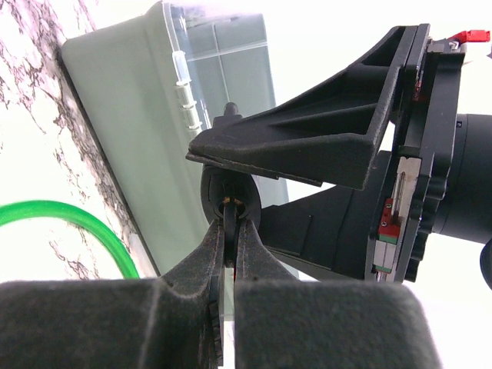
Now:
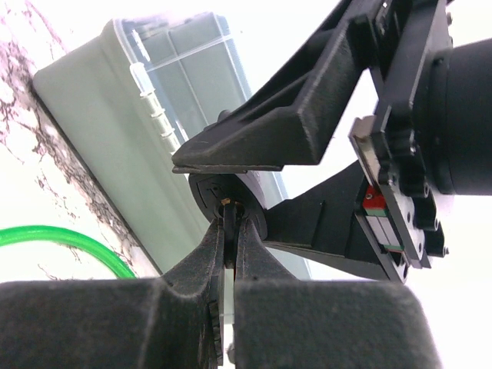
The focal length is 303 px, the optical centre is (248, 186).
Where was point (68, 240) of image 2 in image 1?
[78, 219]
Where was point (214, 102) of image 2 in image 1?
[244, 101]
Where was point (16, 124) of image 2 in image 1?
[41, 92]
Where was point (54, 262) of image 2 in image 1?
[63, 241]
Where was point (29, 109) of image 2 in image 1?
[54, 78]
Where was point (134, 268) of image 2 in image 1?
[131, 256]
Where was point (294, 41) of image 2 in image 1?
[311, 52]
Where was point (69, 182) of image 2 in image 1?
[83, 160]
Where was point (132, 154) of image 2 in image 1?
[152, 140]
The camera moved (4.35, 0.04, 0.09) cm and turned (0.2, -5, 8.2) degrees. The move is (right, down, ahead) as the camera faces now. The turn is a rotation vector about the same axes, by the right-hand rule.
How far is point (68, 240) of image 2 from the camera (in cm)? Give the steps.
In image 1: (78, 219)
Lens distortion: small
Corrected for the turn = (78, 219) rotated by (-0.2, 5, -8.2) degrees = (117, 240)
Parallax in x = 117 - 68 = 49 px
Pixels from centre = 117 - 248 = -131 px
Depth = (focal length × move right - pixels from centre × move ahead) / parallax = (303 × 4.35 - (-131) × 0.09) / 49 = (1318.05 - (-11.79)) / 49 = 1329.84 / 49 = 27.1 cm
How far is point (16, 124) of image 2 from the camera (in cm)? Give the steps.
In image 1: (41, 92)
Lens distortion: small
Corrected for the turn = (41, 92) rotated by (-0.2, 5, -8.2) degrees = (67, 125)
Parallax in x = 67 - 16 = 51 px
Pixels from centre = 67 - 248 = -181 px
Depth = (focal length × move right - pixels from centre × move ahead) / parallax = (303 × 4.35 - (-181) × 0.09) / 51 = (1318.05 - (-16.29)) / 51 = 1334.34 / 51 = 26.2 cm
